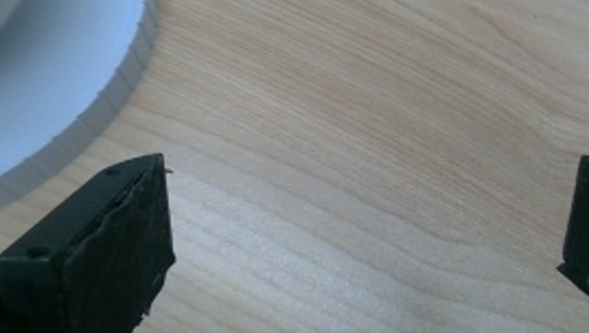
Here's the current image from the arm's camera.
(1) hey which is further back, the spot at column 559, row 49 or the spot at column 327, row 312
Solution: The spot at column 559, row 49
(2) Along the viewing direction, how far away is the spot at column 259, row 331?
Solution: ~14cm
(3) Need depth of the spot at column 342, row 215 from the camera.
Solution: ~16cm
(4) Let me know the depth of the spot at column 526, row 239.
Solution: ~15cm
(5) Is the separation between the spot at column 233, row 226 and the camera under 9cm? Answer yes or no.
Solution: No
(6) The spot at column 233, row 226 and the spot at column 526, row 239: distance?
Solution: ~10cm
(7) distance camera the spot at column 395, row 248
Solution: ~15cm
